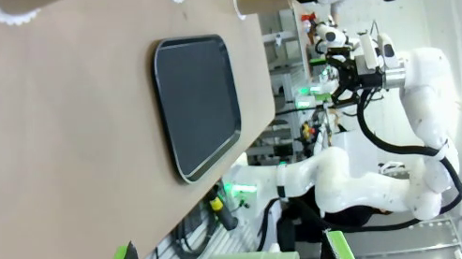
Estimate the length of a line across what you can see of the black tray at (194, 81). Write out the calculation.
Actual size ≈ 26.2 cm
Edge pixels: (185, 37), (211, 165)
Apparent size = √((211 − 185)² + (165 − 37)²) = 131 px
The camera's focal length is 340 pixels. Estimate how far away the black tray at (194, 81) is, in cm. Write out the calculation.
Distance = focal length × actual size ÷ apparent size = 340 × 26.2 ÷ 131 = 68.0 cm
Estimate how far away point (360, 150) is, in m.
2.493
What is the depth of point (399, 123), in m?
4.156
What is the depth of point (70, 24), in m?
0.389
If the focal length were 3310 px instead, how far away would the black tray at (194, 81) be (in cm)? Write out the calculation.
Distance = focal length × actual size ÷ apparent size = 3310 × 26.2 ÷ 131 = 662.0 cm
